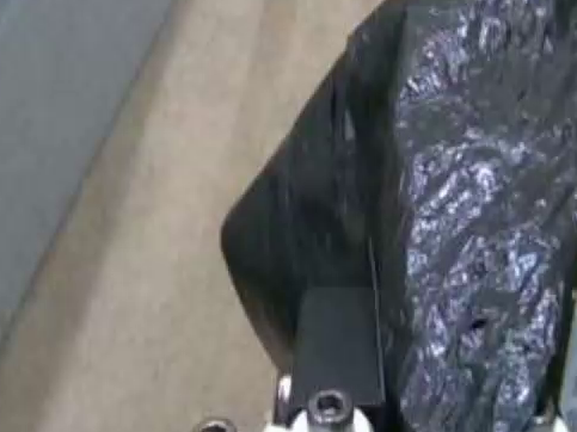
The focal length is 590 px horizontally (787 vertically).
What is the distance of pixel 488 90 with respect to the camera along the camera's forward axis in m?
0.11

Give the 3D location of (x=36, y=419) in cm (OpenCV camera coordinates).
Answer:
(-22.5, 13.8, 54.2)

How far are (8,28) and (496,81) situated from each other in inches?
20.14

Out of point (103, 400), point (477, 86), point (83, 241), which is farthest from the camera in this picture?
point (83, 241)

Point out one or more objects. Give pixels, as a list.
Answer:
- liner [474, 226]

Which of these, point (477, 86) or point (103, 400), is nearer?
point (477, 86)

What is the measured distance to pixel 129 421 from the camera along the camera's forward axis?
1.721 ft

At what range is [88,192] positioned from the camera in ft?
2.17

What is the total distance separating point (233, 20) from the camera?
76.2cm

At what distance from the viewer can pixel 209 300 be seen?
57.0 centimetres

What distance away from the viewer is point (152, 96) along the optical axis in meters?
0.72

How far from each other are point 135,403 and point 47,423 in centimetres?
8.0

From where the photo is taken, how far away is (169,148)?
674 mm

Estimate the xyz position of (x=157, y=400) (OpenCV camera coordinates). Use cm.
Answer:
(-11.6, 12.4, 53.0)

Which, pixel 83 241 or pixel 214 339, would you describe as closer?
pixel 214 339

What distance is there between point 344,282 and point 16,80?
1.620ft

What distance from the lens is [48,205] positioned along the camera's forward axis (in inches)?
24.13
